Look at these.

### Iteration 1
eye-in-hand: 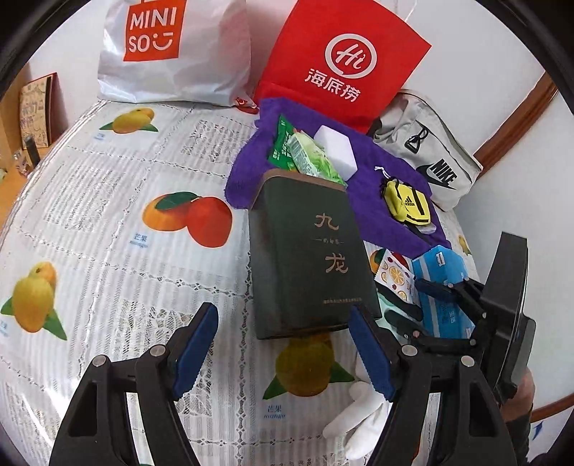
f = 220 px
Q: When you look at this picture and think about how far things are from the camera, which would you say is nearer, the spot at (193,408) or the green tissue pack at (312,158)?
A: The spot at (193,408)

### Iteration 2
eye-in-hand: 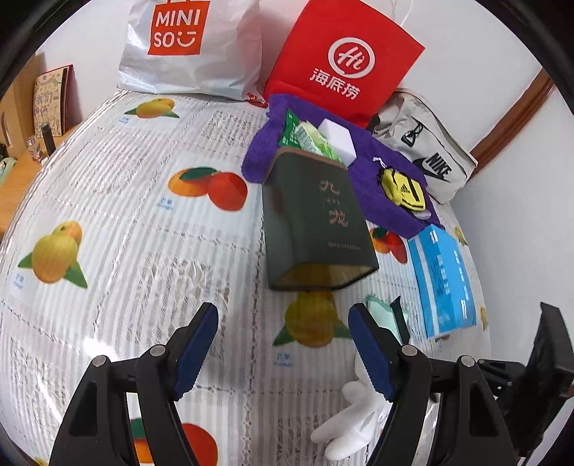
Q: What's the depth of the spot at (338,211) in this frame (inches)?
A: 6.8 inches

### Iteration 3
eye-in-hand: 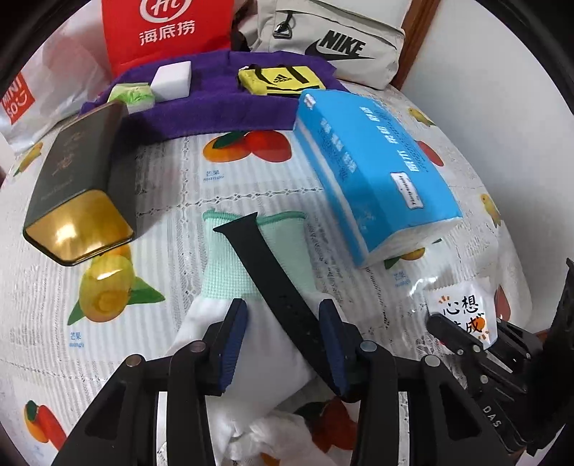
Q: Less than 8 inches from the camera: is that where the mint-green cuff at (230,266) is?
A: Yep

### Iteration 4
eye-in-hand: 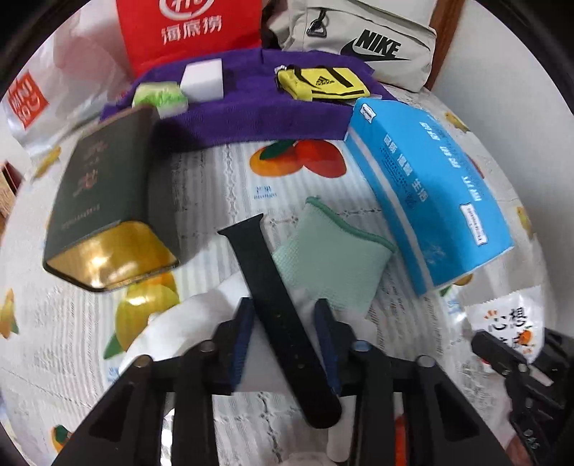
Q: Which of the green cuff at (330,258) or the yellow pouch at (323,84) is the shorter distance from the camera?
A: The green cuff
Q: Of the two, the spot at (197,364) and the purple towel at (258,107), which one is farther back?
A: The purple towel at (258,107)
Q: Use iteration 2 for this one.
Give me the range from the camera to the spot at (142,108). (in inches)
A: 8.8 inches
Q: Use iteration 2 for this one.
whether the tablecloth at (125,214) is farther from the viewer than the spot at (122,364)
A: Yep
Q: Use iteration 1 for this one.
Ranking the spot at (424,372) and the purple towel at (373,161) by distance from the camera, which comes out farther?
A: The purple towel at (373,161)
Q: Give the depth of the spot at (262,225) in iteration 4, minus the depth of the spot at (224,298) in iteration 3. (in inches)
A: 1.0 inches
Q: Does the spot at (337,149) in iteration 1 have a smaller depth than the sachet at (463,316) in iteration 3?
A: Nope
